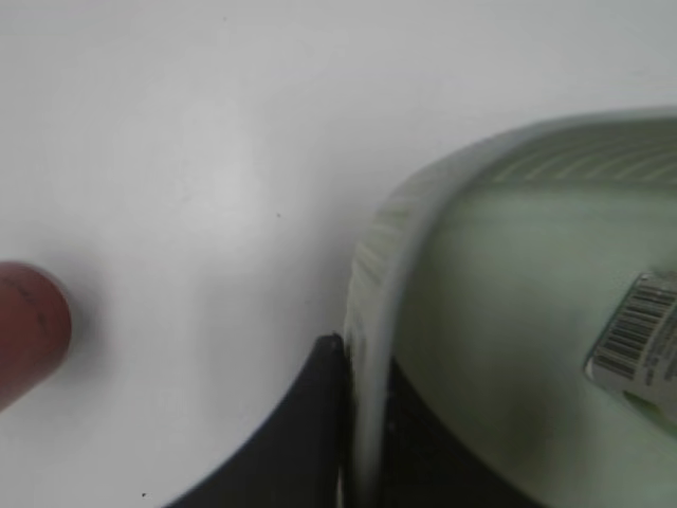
So which is further, the basket at pixel (476, 266) or pixel (129, 450)?
pixel (129, 450)
Let me check the distance from pixel (520, 79) to pixel (333, 432). Measure in centimetres.
~21.7 cm
How far away does pixel (520, 79) sit from the point where this was shot? Measure in centimetres.
~25.2 cm
What's the distance to pixel (185, 185) from the camera position? Measure in centimetres.
~24.7 cm
Is pixel (333, 432) farther from the camera than pixel (337, 127), or is it the other way around?
pixel (337, 127)
How much distance separates the camera from pixel (354, 79)? Measure in centimetres.
~24.9 cm
Need depth of pixel (586, 273) from the camera. Measure in centimetres.
~21.1 cm
